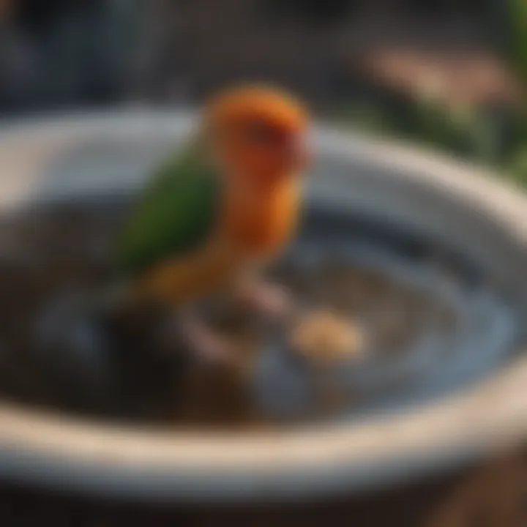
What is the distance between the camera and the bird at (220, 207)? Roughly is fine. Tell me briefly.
The camera is 0.81 m from the bird at (220, 207).
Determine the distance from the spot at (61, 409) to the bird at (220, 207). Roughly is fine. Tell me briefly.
0.12 m
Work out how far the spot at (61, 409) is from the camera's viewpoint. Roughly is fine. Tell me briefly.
It's roughly 0.76 m from the lens.
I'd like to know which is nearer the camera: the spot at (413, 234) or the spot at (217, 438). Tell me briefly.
The spot at (217, 438) is closer to the camera.
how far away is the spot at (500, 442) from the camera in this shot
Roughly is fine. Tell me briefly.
About 0.75 m from the camera.
